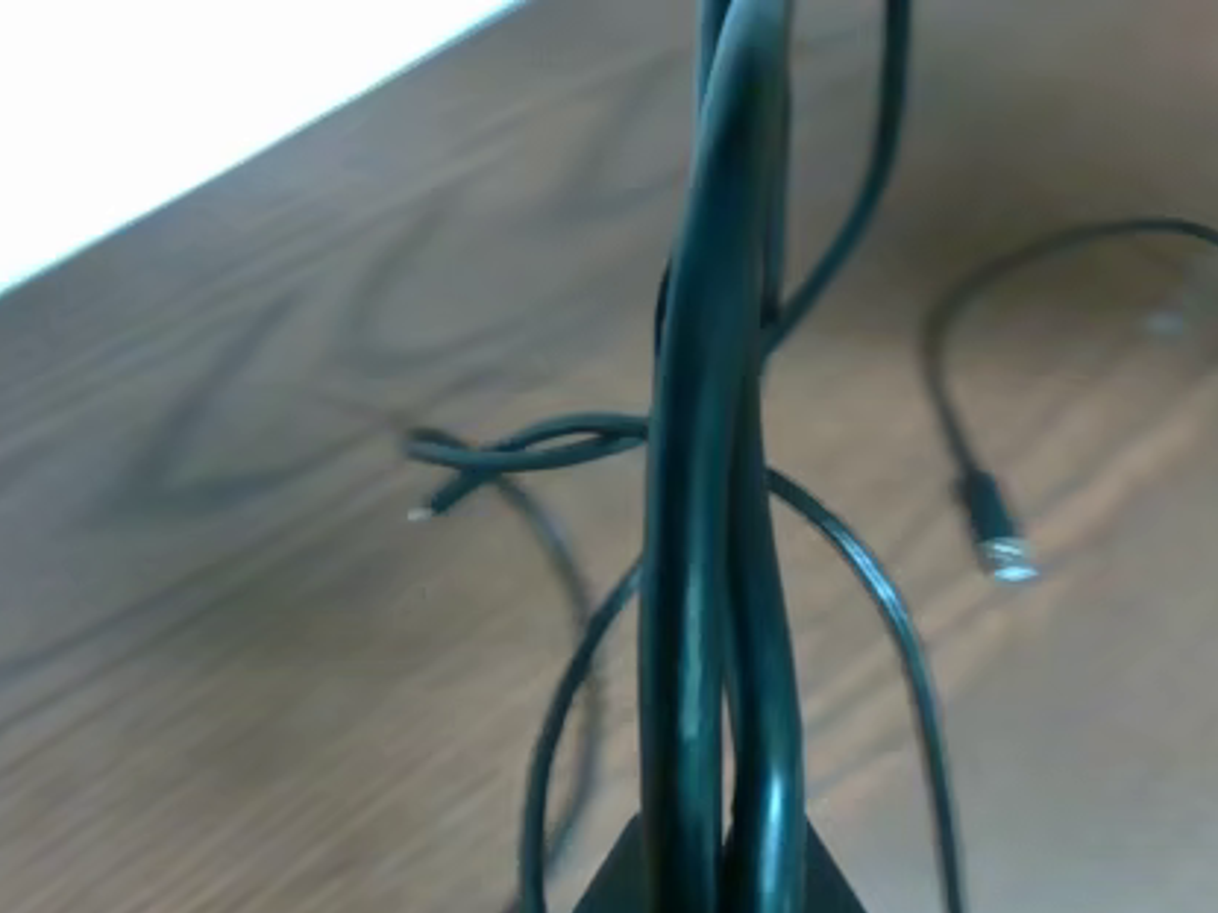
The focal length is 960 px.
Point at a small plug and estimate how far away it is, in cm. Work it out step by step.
Pixel: (1002, 553)
Endpoints: (972, 475), (1014, 578)
Span in pixels = √((1014 − 972)² + (578 − 475)²) = 111 px
True span ≈ 4.3 cm
Distance = focal length × true span ÷ span in pixels = 960 × 4.3 ÷ 111 = 37.2 cm
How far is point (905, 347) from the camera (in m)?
0.39
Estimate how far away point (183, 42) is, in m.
0.34
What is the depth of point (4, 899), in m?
0.29
